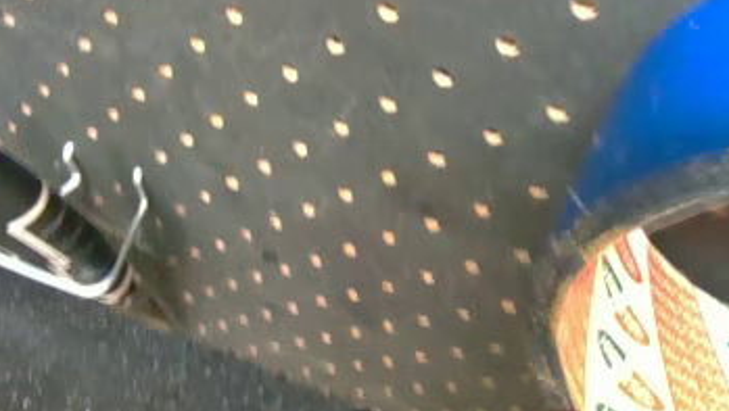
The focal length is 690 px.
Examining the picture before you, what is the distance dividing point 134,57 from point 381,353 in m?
0.135

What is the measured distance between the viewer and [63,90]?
0.223 m

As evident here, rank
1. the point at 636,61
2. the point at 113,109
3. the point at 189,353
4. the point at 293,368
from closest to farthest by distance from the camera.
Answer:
the point at 636,61 → the point at 113,109 → the point at 293,368 → the point at 189,353

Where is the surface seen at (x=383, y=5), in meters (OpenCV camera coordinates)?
(0.004, -0.042, 0.145)

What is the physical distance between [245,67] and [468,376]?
13.5 cm

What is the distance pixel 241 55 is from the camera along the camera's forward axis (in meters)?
0.176

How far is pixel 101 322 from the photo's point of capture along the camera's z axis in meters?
0.346

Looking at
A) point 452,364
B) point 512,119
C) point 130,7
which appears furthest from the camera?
point 452,364

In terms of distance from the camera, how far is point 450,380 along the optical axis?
252 mm

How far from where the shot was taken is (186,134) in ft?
0.695

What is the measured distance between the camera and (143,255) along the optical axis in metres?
0.288

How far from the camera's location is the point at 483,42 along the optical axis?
0.459ft

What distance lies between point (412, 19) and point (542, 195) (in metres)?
0.053

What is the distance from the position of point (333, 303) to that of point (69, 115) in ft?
0.345

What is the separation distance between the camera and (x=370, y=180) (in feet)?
0.619

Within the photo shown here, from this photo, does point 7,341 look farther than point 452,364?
Yes

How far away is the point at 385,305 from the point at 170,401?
13.7 cm

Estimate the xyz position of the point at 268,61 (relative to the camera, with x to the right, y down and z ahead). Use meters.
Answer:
(-0.023, -0.035, 0.173)

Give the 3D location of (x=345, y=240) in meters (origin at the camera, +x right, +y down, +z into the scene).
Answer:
(-0.005, 0.011, 0.216)

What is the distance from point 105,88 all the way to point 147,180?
0.130 feet

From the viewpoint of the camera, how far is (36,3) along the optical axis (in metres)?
0.197

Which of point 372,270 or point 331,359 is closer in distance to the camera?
point 372,270

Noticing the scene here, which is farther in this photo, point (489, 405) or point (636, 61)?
point (489, 405)
